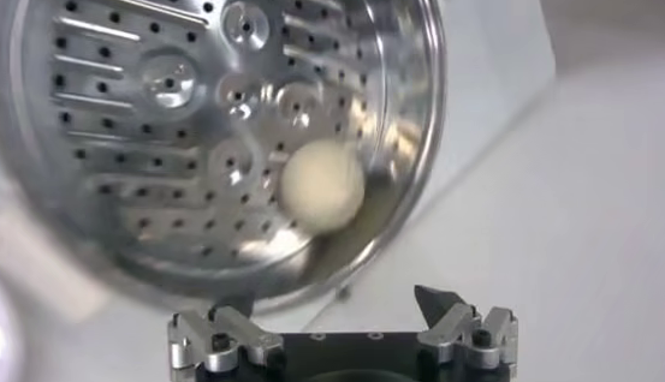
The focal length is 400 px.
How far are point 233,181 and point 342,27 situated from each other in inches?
6.43

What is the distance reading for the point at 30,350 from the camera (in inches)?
14.84

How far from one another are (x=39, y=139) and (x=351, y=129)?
0.24 metres

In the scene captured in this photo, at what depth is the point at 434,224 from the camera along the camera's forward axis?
0.61 metres

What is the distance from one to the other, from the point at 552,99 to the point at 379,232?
0.54 meters

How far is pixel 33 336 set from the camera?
378 mm

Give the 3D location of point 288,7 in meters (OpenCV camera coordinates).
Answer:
(-0.036, -0.147, 0.321)

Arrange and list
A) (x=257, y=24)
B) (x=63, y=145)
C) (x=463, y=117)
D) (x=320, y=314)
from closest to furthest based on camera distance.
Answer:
(x=63, y=145) → (x=257, y=24) → (x=320, y=314) → (x=463, y=117)

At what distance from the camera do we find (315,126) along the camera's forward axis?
347 mm

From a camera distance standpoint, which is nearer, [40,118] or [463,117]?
[40,118]

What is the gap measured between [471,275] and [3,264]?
0.48 metres

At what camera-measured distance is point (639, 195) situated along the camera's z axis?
492mm

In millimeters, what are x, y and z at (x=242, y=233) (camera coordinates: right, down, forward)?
(-76, 36, 330)

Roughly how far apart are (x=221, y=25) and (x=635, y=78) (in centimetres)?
64.7

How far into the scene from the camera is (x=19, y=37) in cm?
22.5

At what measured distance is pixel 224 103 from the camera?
305 millimetres

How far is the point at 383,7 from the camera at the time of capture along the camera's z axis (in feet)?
1.11

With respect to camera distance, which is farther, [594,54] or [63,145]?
[594,54]

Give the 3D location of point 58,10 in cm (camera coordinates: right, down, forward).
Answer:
(-16.8, -11.1, 23.9)

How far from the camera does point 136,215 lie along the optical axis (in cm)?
28.3

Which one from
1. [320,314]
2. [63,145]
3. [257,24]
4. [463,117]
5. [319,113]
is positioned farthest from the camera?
[463,117]

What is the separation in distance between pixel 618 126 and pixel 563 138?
69 mm

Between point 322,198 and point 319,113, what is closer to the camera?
point 322,198
